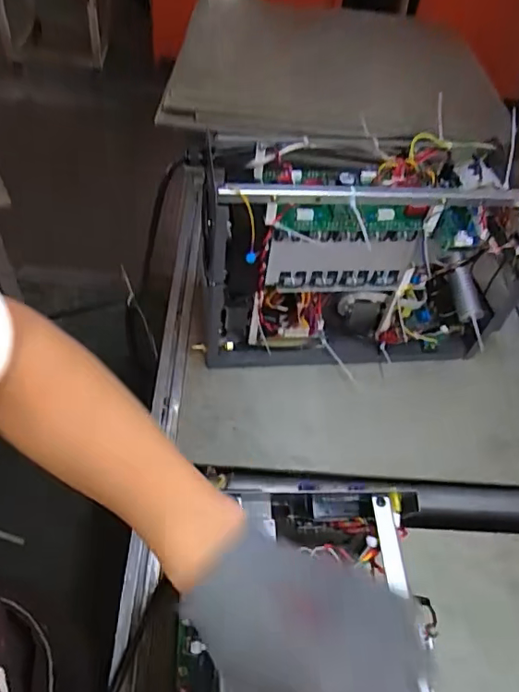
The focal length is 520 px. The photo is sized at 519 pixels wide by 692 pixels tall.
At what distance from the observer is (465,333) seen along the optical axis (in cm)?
87.6

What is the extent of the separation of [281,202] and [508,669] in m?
0.611

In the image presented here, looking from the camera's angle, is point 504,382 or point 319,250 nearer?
point 319,250

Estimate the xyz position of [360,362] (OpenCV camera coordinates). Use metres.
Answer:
(0.168, 0.028, 0.863)

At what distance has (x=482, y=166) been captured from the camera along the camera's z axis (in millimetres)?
794

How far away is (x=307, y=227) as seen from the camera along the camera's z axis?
680 mm

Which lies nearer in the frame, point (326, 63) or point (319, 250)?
point (319, 250)

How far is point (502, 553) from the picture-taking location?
679 mm

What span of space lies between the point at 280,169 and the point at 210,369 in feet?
1.024

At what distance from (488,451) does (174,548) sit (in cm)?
65.0

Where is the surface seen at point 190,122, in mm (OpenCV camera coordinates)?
(-137, -442, 1032)

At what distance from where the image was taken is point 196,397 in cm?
78.0

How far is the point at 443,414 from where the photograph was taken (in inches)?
32.50

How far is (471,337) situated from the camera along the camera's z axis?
0.877m

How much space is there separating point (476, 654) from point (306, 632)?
48.4cm

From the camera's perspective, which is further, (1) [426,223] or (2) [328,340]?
(2) [328,340]

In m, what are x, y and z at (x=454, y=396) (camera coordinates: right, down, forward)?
(0.318, 0.083, 0.846)

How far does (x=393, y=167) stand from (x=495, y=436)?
1.432 feet

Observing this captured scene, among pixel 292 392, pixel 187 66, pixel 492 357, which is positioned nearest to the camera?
pixel 292 392

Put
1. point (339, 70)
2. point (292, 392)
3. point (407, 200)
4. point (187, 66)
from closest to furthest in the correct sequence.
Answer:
point (407, 200), point (292, 392), point (187, 66), point (339, 70)

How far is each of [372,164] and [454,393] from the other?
0.386m

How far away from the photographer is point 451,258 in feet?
2.498

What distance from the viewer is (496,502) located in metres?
0.751
